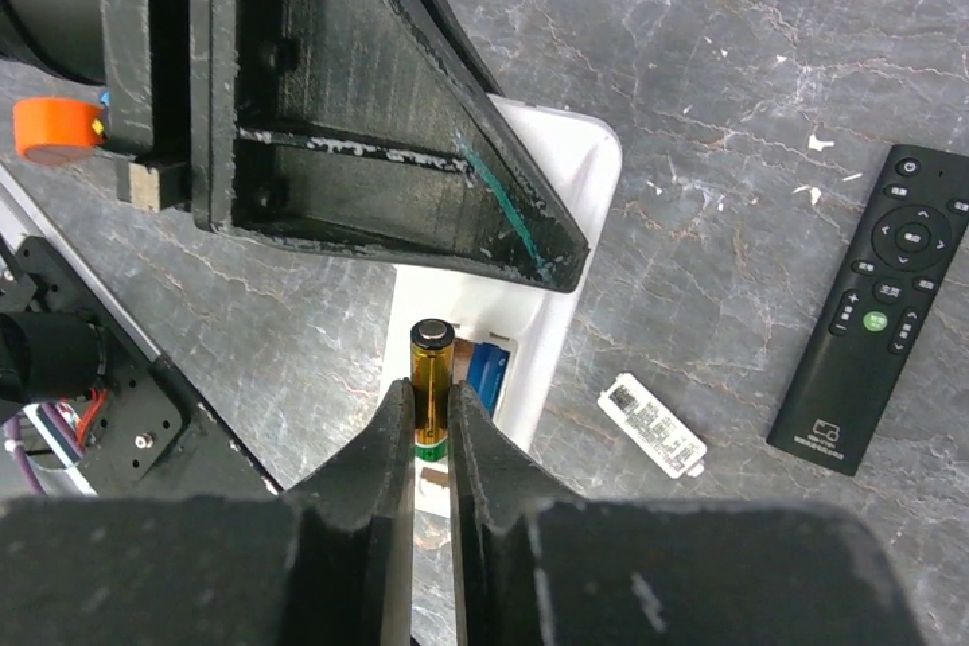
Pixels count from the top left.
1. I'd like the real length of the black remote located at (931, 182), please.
15.0 cm
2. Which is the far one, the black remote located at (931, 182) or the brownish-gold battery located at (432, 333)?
The black remote
